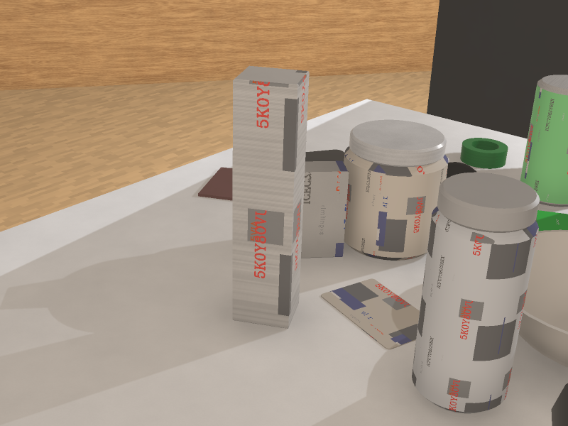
distance from camera to the card at column 377, row 312 (inches): 23.0
point column 298, row 92 distance from viewpoint (inches): 19.2
the jar at column 392, row 187 depth estimate (inches): 24.7
the box at column 268, row 193 z distance from camera (inches): 20.4
point column 309, row 167 rearward offset from point column 243, row 123 (inches): 5.3
